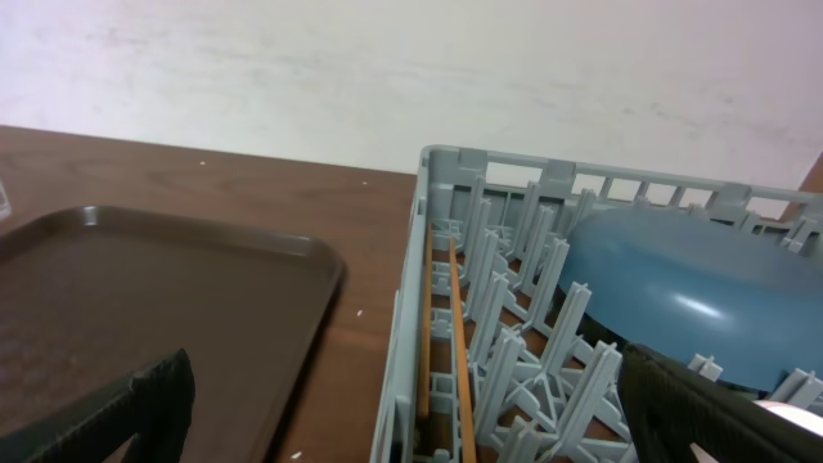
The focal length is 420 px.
Compared with the fingertips, the blue plate near (707, 293) sits off to the side by 18 cm right.
Depth-wise, along the approach, the blue plate near (707, 293) lies in front of the fingers by 14 cm.
